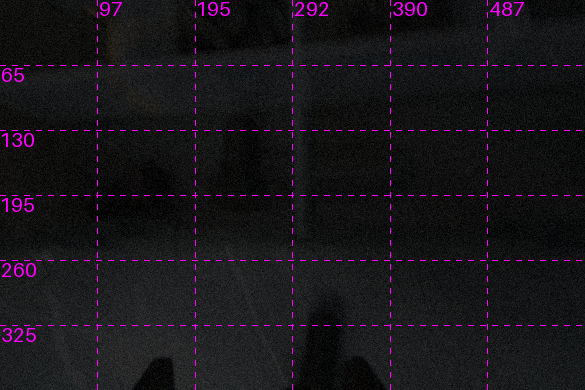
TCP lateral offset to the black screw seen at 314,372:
25 mm right
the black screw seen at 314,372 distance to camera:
161 mm
